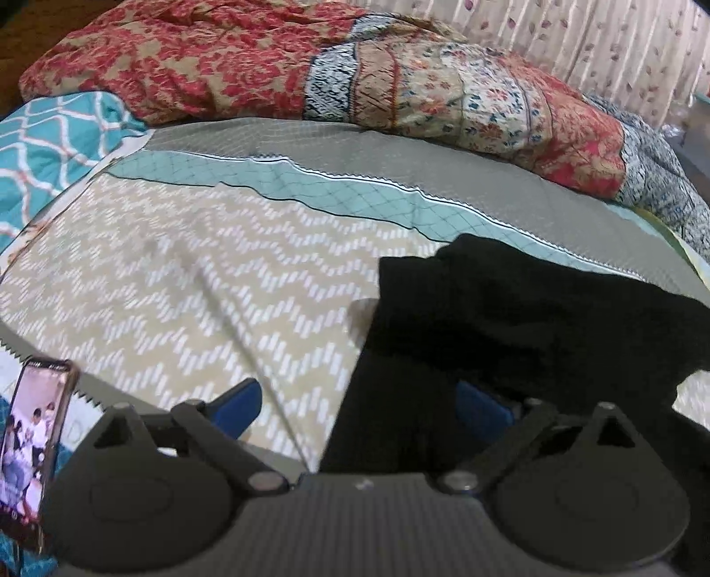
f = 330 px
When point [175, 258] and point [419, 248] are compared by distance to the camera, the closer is point [175, 258].
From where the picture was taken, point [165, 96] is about 40.3cm away.
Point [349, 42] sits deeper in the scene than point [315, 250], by 26.6cm.
